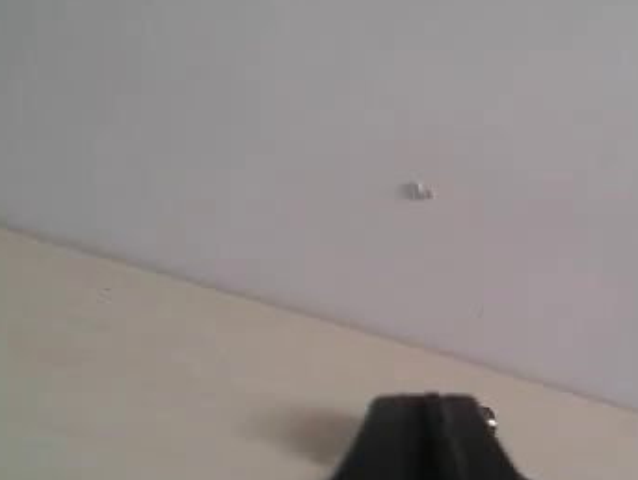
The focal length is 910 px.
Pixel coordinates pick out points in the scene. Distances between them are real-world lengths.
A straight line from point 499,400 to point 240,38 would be 0.331 m long.
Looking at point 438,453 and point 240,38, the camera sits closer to point 438,453.
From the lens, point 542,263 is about 0.703 m away.
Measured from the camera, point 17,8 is 0.615 m away.
